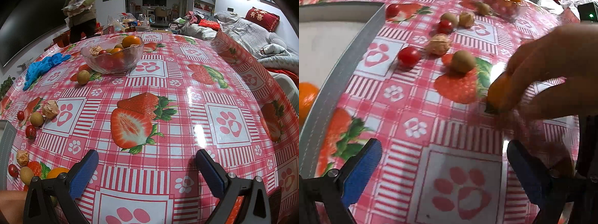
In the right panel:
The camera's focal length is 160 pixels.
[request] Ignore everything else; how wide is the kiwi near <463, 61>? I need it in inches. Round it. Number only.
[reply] 1
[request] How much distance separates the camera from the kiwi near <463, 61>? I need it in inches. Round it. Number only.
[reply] 7
